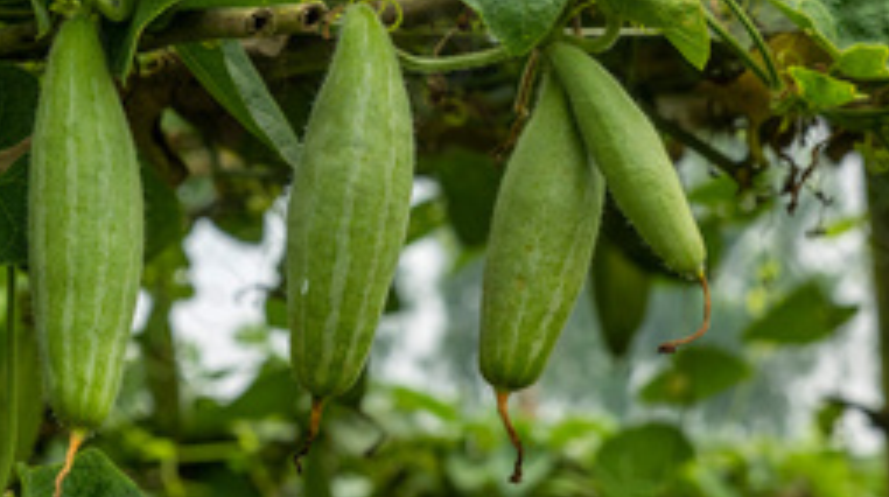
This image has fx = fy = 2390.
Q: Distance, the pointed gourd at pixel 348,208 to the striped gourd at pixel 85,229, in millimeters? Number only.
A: 58
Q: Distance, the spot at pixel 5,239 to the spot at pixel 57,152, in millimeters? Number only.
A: 111
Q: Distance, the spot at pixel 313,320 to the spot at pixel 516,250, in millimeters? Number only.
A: 56
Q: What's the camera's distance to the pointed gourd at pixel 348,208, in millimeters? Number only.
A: 527
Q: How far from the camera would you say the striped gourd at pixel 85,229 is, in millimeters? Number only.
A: 522
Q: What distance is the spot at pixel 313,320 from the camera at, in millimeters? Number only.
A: 525
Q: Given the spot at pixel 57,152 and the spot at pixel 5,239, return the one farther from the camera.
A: spot at pixel 5,239
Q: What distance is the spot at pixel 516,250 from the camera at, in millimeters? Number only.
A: 552
